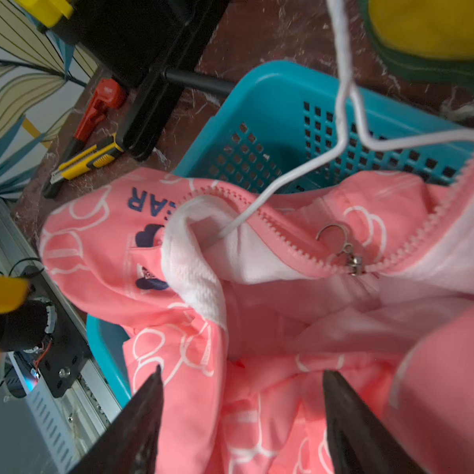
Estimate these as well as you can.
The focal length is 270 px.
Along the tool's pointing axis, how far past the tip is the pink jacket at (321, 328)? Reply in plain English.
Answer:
Depth-wise, along the approach, the pink jacket at (321, 328) lies in front of the fingers by 2.6 inches.
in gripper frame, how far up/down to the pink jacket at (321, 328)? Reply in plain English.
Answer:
The TCP, moving up or down in gripper coordinates to center on the pink jacket at (321, 328), needs to go 1.6 inches down.
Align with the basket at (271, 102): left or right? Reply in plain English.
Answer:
From the hand's current position, the basket at (271, 102) is to the right.
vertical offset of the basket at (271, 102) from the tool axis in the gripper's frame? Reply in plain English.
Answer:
The TCP, moving up or down in the tool frame to center on the basket at (271, 102), needs to go 3.1 inches up.
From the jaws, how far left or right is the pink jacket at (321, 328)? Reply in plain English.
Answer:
The TCP must translate sideways to align with the pink jacket at (321, 328), by 2.0 inches to the right.
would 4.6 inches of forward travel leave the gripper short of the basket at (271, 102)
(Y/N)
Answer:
Y
